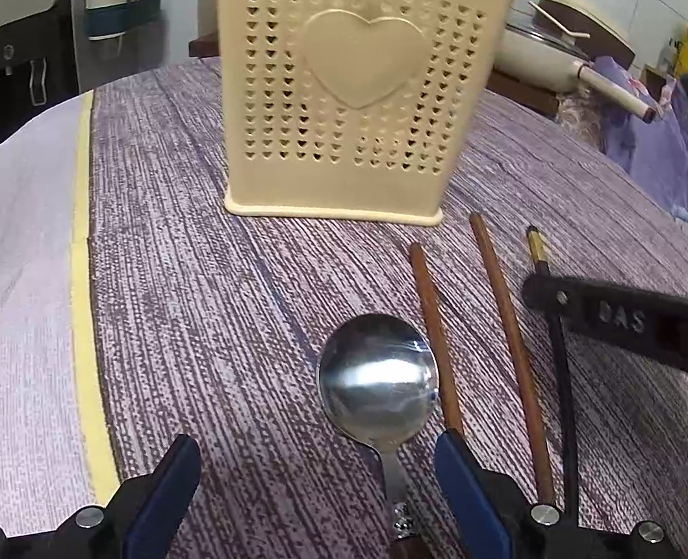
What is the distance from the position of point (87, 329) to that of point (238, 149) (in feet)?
0.38

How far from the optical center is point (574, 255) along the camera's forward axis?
0.25m

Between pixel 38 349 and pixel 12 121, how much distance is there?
0.86m

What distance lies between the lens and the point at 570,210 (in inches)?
11.87

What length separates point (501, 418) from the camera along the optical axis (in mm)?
147

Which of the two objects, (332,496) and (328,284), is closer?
(332,496)

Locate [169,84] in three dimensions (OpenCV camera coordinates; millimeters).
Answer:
(-206, -247, 415)

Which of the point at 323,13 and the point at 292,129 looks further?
the point at 292,129

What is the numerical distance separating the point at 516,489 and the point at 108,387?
5.67 inches

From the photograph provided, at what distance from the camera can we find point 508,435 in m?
0.14

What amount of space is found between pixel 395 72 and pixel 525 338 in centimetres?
14.2

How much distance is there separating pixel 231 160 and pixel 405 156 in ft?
0.30

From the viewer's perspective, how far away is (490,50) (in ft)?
0.54

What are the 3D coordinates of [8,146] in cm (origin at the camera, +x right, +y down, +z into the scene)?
(-33.6, -15.3, 28.4)

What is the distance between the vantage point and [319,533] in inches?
4.21

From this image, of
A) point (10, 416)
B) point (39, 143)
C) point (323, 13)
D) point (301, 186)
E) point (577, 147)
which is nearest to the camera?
point (10, 416)

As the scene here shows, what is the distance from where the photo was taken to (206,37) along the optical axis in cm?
74.0

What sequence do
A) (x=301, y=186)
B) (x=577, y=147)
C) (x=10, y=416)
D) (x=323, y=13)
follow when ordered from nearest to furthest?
(x=10, y=416) → (x=323, y=13) → (x=301, y=186) → (x=577, y=147)

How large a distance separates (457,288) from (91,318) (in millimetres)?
180

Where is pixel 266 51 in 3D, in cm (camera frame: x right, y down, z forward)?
(-3.3, -10.5, 15.9)

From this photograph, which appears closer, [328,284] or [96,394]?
[96,394]

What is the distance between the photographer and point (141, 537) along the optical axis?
5.9 cm

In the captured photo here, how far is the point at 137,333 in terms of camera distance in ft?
0.50
